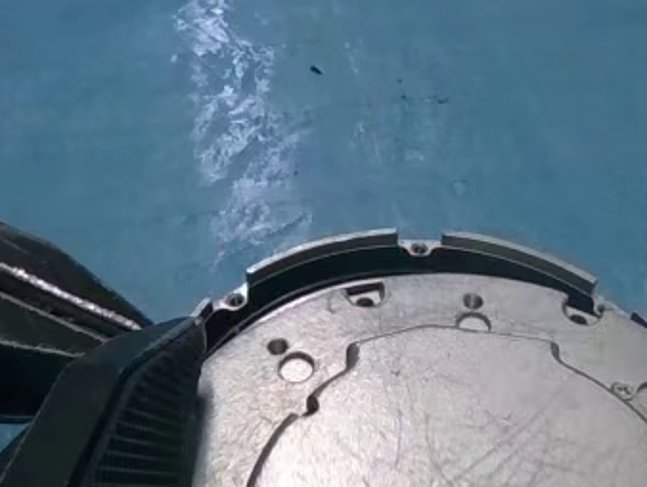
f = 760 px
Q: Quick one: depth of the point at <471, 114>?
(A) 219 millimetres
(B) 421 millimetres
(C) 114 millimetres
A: (A) 219 millimetres
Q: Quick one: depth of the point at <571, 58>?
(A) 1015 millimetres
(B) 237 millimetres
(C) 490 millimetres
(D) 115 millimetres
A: (B) 237 millimetres
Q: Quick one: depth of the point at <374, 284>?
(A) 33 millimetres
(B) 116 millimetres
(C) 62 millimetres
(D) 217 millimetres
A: (B) 116 millimetres
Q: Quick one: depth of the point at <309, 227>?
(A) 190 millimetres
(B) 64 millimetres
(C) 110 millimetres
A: (A) 190 millimetres
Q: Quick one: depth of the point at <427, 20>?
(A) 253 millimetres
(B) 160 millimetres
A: (A) 253 millimetres
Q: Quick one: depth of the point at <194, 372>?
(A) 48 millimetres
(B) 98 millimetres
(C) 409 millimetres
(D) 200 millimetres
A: (B) 98 millimetres
